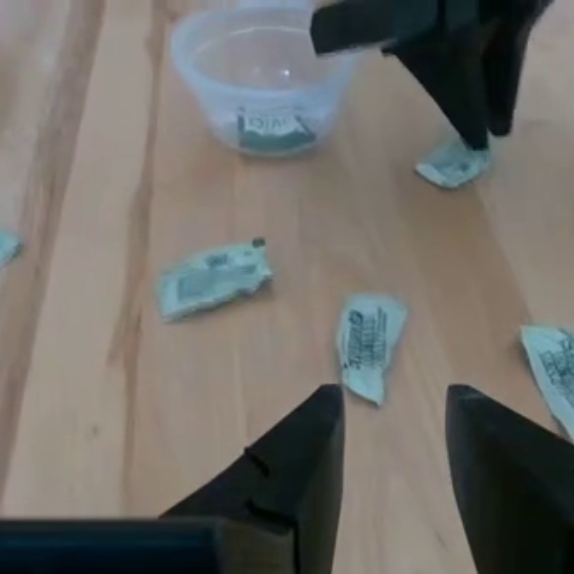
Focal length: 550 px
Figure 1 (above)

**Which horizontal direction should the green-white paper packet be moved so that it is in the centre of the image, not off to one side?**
Left.

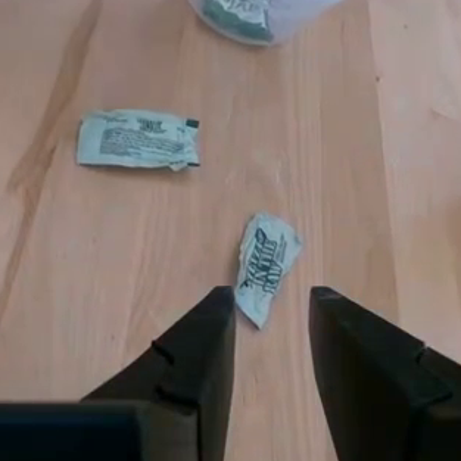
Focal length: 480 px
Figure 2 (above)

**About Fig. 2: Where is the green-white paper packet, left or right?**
Left.

